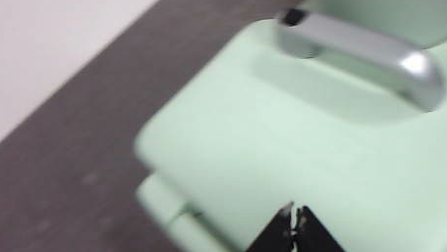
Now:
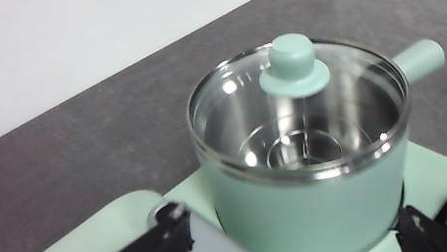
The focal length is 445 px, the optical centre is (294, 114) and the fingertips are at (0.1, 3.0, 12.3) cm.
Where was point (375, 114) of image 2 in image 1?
out of view
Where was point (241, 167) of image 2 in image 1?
out of view
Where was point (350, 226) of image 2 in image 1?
out of view
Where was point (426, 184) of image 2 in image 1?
out of view
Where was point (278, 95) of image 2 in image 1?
out of view
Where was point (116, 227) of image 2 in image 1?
[250, 46]
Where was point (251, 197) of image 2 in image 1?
out of view
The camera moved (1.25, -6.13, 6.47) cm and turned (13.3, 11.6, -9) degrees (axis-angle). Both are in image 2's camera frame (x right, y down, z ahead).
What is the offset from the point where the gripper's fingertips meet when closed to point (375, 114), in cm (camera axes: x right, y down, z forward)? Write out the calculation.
Same point in image 1: out of view, so can't triangulate
Estimated depth ~ 33.5 cm
Right of the camera = (x - centre x) * depth / focal length = (375 - 294) * 33.5 / 445 = 6.1 cm
Down from the camera = (y - centre y) * depth / focal length = (114 - 114) * 33.5 / 445 = 0.0 cm
Offset = (right, down, depth) - fingertips = (6.1, 0.0, 33.5) - (0.1, 3.0, 12.3) = (6.0, -3.0, 21.2) cm
Is that point where the fingertips would close? no
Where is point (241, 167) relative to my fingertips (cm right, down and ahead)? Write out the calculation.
Same point in image 1: out of view, so can't triangulate
Estimated depth ~ 27.3 cm
Right of the camera = (x - centre x) * depth / focal length = (241 - 294) * 27.3 / 445 = -3.3 cm
Down from the camera = (y - centre y) * depth / focal length = (167 - 114) * 27.3 / 445 = 3.3 cm
Offset = (right, down, depth) - fingertips = (-3.3, 3.3, 27.3) - (0.1, 3.0, 12.3) = (-3.4, 0.3, 15.0) cm
Is that point where the fingertips would close? no
